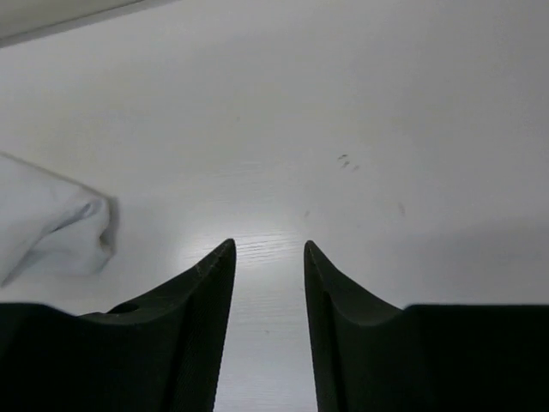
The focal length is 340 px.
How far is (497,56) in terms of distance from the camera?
0.408 meters

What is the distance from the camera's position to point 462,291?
389mm

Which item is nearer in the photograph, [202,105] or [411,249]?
[411,249]

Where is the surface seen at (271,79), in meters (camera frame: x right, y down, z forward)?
(-0.015, -0.172, 0.465)

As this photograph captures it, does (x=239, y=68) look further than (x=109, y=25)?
No

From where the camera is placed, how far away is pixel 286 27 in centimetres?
46.8

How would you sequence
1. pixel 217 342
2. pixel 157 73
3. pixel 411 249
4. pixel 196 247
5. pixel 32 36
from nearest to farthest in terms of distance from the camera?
pixel 217 342 < pixel 411 249 < pixel 196 247 < pixel 157 73 < pixel 32 36

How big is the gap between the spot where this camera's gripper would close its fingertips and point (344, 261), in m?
0.289

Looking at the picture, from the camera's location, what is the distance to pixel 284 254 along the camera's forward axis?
1.432 ft

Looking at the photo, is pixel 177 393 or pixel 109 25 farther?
pixel 109 25

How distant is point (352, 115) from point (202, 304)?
0.391m

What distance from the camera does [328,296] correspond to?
8.6 centimetres

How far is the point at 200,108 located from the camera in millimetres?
482

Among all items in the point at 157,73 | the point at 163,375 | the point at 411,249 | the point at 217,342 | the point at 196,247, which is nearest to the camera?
the point at 163,375

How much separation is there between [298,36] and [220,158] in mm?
200

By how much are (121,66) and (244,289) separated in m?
0.389

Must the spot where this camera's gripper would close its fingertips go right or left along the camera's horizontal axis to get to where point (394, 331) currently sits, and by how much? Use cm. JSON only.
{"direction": "right", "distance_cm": 1.9}

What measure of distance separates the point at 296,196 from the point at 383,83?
185mm

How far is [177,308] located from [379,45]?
1.495 feet

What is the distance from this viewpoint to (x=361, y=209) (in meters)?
0.423

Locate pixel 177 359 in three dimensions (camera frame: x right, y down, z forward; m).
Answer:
(-0.022, 0.033, 0.070)

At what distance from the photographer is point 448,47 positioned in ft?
1.381

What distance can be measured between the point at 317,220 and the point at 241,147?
0.475 feet

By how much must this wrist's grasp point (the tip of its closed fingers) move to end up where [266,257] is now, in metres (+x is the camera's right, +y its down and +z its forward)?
(-0.015, 0.052, 0.291)

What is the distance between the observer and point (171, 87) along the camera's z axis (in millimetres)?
495

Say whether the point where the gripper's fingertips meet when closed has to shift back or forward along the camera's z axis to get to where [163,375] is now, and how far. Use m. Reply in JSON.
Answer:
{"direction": "back", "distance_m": 0.086}

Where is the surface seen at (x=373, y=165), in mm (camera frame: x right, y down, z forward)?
(115, -48, 425)
